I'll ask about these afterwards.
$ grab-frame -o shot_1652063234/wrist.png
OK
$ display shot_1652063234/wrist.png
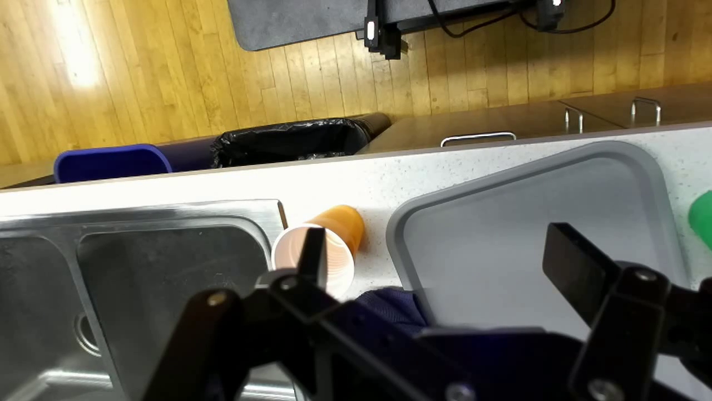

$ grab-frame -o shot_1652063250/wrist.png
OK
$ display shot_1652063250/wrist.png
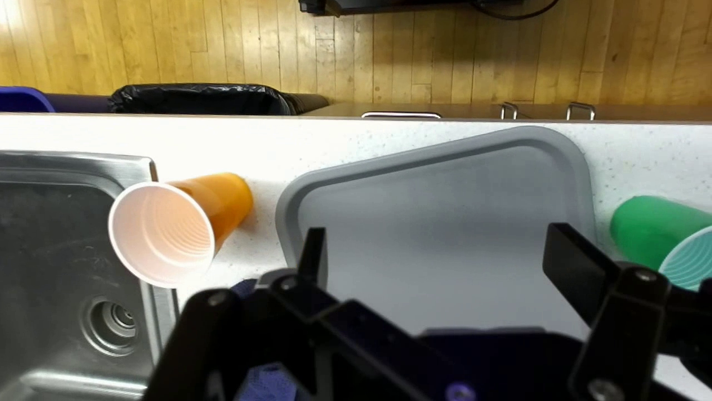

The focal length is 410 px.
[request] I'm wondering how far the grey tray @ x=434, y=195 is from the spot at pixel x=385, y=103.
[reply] 0.876 m
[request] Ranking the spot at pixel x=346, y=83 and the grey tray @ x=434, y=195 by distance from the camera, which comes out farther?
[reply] The spot at pixel x=346, y=83
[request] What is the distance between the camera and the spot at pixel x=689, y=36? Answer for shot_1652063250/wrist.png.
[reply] 1.065 m
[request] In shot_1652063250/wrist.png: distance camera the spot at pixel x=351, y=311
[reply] 0.095 m
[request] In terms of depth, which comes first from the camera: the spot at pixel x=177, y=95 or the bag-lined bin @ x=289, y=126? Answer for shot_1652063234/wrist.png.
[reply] The bag-lined bin @ x=289, y=126
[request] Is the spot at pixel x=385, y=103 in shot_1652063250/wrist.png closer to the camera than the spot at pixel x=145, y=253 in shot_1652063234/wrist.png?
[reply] No
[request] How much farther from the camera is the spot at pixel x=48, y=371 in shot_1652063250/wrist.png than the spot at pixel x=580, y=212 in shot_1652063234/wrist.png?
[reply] 0.264 m
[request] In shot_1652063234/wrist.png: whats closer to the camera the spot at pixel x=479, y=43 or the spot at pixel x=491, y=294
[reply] The spot at pixel x=491, y=294
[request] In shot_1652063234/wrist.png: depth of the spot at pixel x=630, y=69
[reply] 1.141 m
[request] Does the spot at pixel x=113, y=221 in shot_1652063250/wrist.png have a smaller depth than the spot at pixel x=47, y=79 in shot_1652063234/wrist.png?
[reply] Yes
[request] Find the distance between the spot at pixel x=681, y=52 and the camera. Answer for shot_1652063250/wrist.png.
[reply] 1.079 m
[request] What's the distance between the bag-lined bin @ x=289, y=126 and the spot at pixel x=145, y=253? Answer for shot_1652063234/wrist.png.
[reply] 0.389 m
